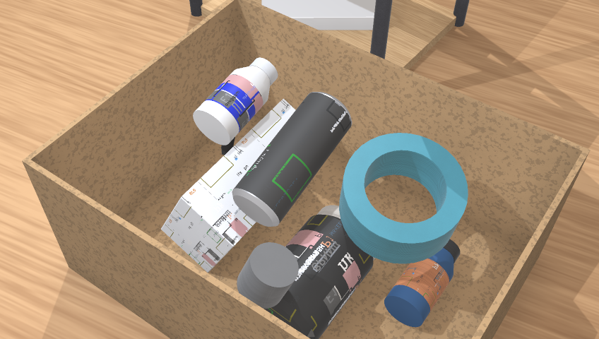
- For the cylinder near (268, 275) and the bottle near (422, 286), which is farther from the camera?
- The bottle.
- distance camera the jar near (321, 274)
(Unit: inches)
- 25 inches.
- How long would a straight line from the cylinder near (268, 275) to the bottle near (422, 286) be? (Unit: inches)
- 7 inches.
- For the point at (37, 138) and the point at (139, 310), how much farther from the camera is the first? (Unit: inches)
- 7 inches.
